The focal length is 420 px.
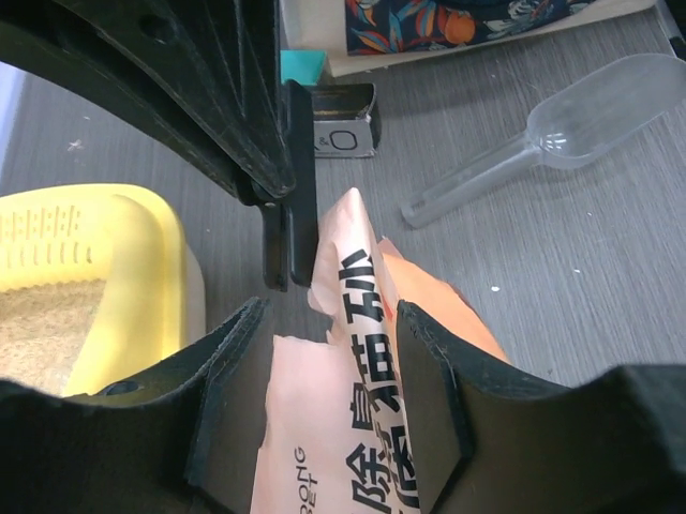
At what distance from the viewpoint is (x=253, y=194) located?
0.18 meters

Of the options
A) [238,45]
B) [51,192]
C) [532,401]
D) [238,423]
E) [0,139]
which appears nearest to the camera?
[532,401]

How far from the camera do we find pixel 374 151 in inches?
15.02

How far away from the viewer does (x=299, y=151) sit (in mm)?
189

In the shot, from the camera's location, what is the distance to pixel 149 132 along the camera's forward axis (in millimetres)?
145

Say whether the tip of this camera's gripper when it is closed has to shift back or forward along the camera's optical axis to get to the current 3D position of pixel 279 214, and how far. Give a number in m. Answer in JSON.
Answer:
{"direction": "forward", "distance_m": 0.032}

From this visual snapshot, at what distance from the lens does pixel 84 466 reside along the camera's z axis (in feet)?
0.14

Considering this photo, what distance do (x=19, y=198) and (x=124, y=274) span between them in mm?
142

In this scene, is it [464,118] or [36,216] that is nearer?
[36,216]

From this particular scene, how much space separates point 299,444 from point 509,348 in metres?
0.19

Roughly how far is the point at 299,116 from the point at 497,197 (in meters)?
0.22

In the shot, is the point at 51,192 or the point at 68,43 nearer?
the point at 68,43

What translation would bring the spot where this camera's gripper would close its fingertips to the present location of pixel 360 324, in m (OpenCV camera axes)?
(0.009, 0.006, 0.004)

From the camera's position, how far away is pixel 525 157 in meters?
0.32

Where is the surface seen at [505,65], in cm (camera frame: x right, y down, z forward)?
(15.2, -18.3, 39.4)

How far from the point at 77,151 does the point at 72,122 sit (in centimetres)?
4.7

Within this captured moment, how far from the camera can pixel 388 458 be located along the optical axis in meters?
0.14

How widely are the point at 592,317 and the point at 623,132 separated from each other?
13.8 cm

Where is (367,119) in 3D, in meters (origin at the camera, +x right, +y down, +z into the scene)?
(0.019, -0.115, 0.347)

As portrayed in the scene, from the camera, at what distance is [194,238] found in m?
0.40

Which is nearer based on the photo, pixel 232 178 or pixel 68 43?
pixel 68 43

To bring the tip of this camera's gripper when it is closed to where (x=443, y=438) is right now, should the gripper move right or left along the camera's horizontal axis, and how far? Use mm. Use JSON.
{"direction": "right", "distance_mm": 23}

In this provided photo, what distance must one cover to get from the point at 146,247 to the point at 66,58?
0.619 feet

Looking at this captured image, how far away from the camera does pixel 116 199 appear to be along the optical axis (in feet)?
1.00

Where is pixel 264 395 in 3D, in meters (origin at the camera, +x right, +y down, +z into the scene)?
(-0.024, 0.041, 0.127)

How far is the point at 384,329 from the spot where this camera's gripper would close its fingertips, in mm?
19

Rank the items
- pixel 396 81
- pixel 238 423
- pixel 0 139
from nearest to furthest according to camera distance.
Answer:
pixel 238 423 < pixel 396 81 < pixel 0 139
